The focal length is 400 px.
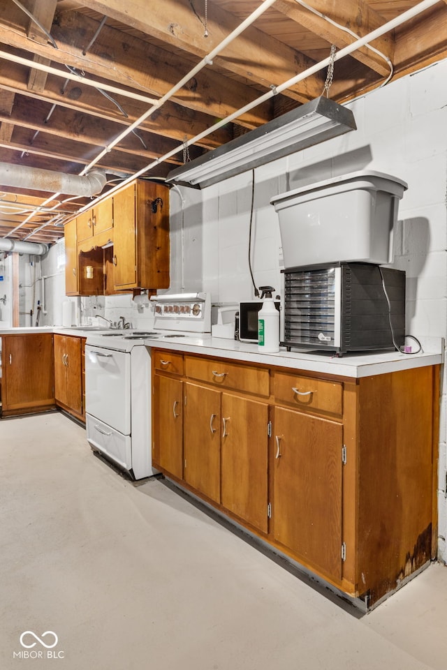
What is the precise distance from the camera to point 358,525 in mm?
1484

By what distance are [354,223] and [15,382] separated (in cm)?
405

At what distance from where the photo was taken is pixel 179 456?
2.48 metres

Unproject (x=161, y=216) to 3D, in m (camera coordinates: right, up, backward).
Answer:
(-0.59, 1.13, -3.80)

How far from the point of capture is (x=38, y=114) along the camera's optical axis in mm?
2879

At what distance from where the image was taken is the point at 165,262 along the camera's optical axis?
383cm

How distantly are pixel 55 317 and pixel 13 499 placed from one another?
17.7 ft

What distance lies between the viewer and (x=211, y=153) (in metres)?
2.32

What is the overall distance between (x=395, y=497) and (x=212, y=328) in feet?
6.25

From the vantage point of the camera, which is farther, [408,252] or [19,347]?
[19,347]

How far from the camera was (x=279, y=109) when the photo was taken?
2.78 meters

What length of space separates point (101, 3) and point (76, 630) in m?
2.42

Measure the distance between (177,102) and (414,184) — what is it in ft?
4.86

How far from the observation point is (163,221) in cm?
381

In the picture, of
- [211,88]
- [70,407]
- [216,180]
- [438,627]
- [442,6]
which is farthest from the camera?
[70,407]

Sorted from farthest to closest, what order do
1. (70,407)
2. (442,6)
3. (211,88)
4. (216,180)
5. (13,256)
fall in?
(13,256) > (70,407) > (216,180) > (211,88) > (442,6)

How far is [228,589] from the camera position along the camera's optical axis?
1.69 meters

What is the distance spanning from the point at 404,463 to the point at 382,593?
0.52 metres

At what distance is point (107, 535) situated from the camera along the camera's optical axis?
210 cm

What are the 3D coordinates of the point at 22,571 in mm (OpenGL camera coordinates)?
(-911, -1076, -1811)

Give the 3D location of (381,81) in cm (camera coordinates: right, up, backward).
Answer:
(84, 134, -211)

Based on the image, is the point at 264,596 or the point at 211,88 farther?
the point at 211,88

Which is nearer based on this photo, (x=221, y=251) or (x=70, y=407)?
(x=221, y=251)
